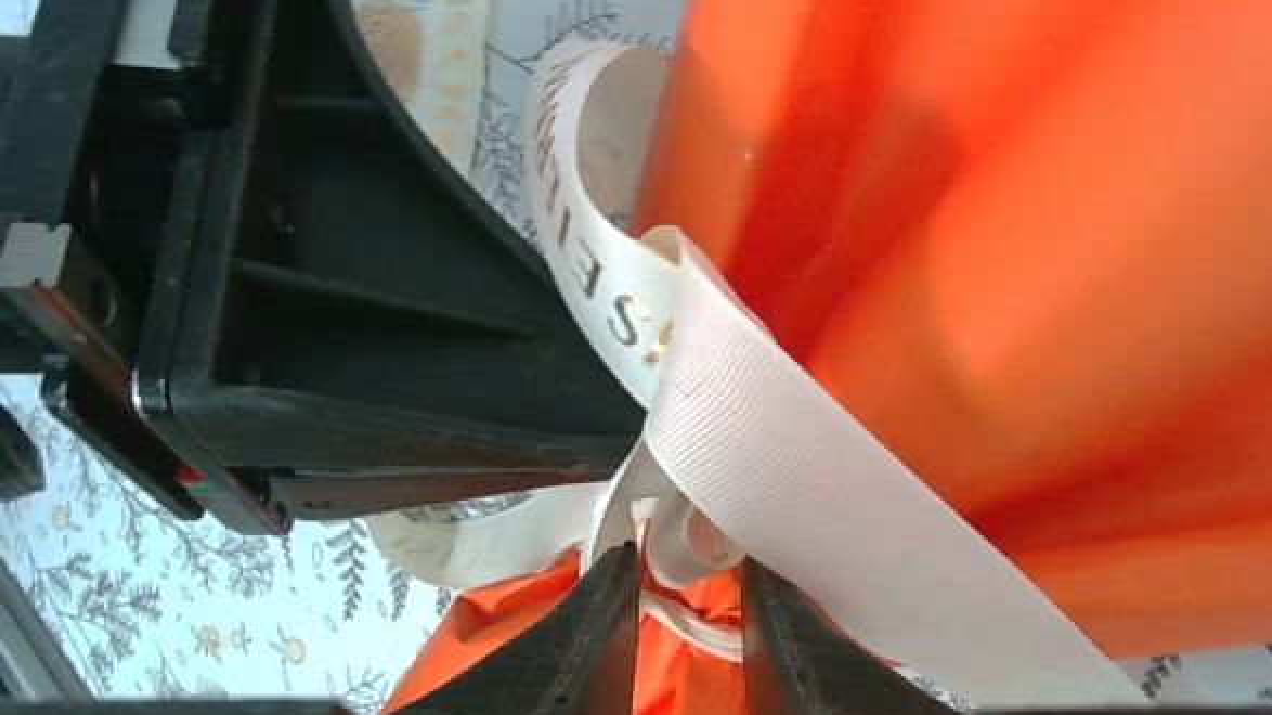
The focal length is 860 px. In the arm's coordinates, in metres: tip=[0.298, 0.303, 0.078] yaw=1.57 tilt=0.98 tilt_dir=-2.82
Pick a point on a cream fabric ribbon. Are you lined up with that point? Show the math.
Cream fabric ribbon: pixel (748, 464)
Going straight down, the gripper lands at: (687, 571)
Error right in the image ~ 0.023 m
Error up in the image ~ 0.017 m
Image right, in the arm's axes = (cos(yaw), sin(yaw)) = (cos(1.57), sin(1.57)) = (0.001, 1.000)
Image up, in the arm's axes = (-sin(yaw), cos(yaw)) = (-1.000, 0.001)
Move = error right * image right + error up * image up = 0.023 * (0.001, 1.000) + 0.017 * (-1.000, 0.001) = (-0.017, 0.023) m
Target = tip + move = (0.298, 0.303) + (-0.017, 0.023) = (0.281, 0.326) m
Distance to move = sqrt((-0.017)**2 + 0.023**2) = 0.029 m
Lined up (within 0.02 m)? 0.029 >= 0.02, so no
